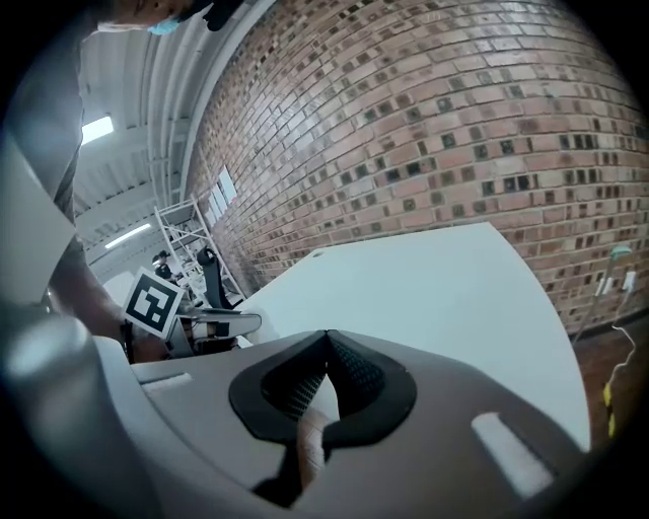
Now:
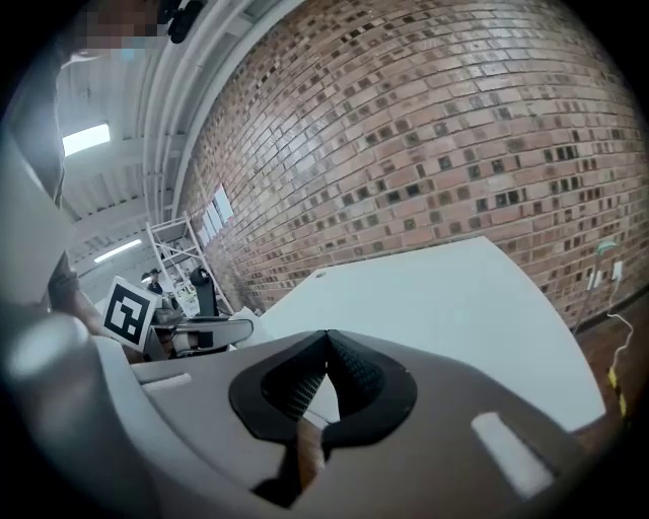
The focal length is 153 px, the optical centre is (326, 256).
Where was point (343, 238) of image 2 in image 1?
[341, 218]
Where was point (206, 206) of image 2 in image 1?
[211, 188]
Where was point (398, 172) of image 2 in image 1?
[398, 149]
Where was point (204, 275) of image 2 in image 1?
[210, 255]
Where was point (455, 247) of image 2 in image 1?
[456, 232]
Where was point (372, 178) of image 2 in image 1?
[371, 156]
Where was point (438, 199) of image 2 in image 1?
[440, 179]
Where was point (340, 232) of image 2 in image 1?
[338, 212]
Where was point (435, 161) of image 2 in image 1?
[438, 138]
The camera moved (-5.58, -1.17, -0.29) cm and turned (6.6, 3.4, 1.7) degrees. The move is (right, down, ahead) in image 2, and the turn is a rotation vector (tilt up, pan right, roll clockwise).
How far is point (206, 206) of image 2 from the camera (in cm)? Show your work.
Match in image 1: (211, 188)
Lens distortion: too large to triangulate
Depth ≈ 136.5 cm
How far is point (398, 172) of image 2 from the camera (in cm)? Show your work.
Match in image 1: (398, 149)
Lens distortion: too large to triangulate
Depth ≈ 50.1 cm
